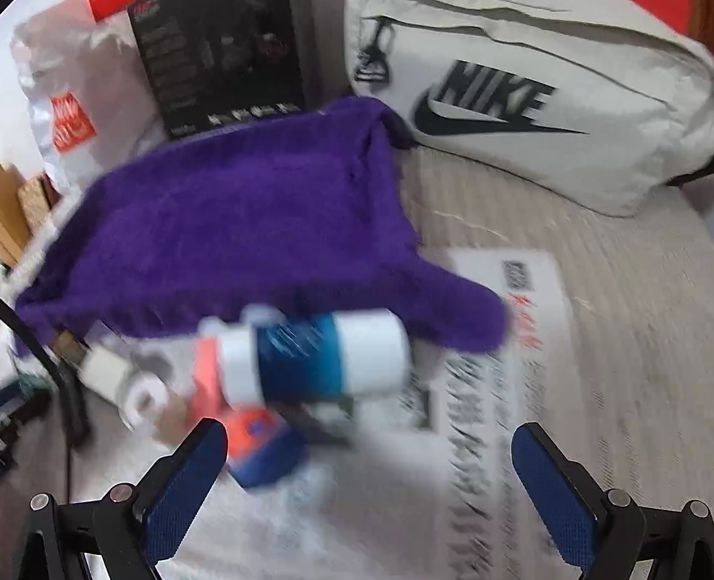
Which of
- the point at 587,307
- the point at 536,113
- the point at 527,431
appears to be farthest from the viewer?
the point at 536,113

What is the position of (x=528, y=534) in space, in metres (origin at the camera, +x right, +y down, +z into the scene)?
(0.072, 0.102, 0.101)

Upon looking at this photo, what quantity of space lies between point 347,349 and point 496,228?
152mm

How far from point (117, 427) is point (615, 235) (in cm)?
37.9

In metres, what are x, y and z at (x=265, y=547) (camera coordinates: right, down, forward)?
(-0.041, 0.108, 0.109)

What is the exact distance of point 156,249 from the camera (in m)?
0.238

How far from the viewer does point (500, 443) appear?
13.0cm

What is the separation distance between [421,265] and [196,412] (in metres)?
0.129

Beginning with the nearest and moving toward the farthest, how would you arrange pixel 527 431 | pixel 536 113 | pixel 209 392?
pixel 527 431 < pixel 209 392 < pixel 536 113

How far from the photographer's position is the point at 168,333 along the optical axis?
0.603 ft

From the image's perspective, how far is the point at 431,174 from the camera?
26.8 centimetres

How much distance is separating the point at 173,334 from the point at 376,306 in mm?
126

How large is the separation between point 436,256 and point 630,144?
0.182 m

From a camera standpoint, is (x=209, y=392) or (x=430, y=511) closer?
(x=430, y=511)

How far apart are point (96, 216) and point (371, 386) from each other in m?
0.354

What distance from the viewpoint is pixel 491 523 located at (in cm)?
10.7

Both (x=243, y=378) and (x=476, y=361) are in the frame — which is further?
(x=476, y=361)

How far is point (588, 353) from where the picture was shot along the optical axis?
153 millimetres

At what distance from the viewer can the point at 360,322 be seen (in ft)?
0.449

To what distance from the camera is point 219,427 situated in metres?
0.098

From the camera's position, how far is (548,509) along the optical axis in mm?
67

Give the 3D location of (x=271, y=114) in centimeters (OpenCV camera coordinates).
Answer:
(-10.8, -22.5, 37.9)
